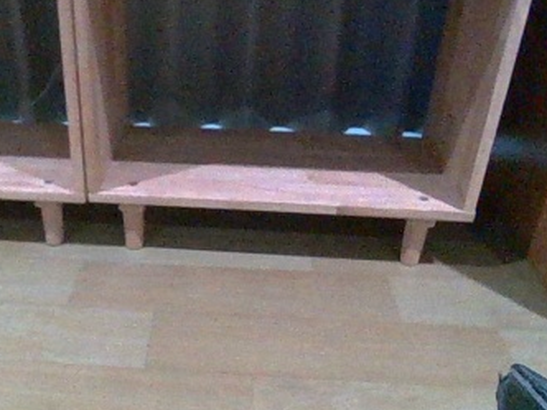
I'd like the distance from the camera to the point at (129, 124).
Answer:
1.243 meters
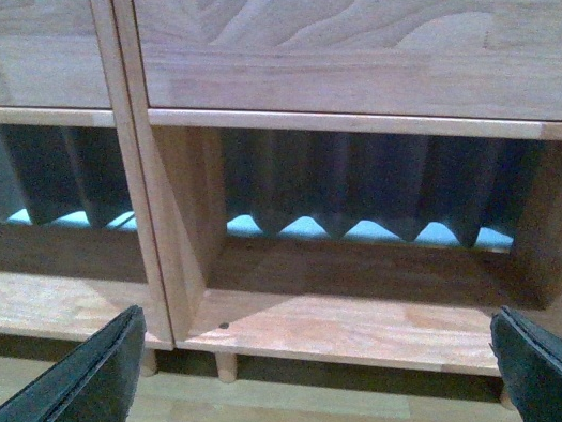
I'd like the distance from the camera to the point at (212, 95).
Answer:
0.429 meters
